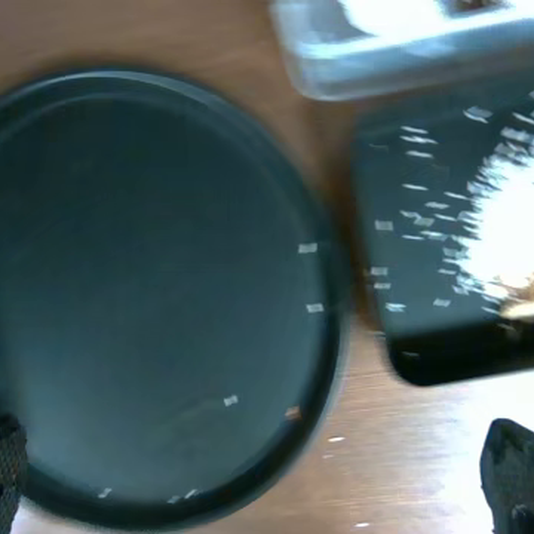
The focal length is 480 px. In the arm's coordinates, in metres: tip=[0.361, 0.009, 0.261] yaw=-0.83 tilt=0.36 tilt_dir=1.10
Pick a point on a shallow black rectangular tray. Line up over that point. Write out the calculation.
Shallow black rectangular tray: pixel (451, 343)
Going straight down, the gripper lands at: (299, 281)
Offset right in the image: about 0.111 m
Offset up in the image: about -0.042 m
Image right, in the arm's axes = (cos(yaw), sin(yaw)) = (cos(-0.83), sin(-0.83)) = (0.675, -0.738)
Image up, in the arm's axes = (-sin(yaw), cos(yaw)) = (0.738, 0.675)
Move = offset right * image right + offset up * image up = 0.111 * (0.675, -0.738) + (-0.042) * (0.738, 0.675) = (0.044, -0.110) m
Target = tip + move = (0.361, 0.009) + (0.044, -0.110) = (0.405, -0.101) m
Distance to move = sqrt(0.044^2 + (-0.110)^2) = 0.118 m
Already lined up (within 0.02 m)? 0.118 >= 0.02, so no
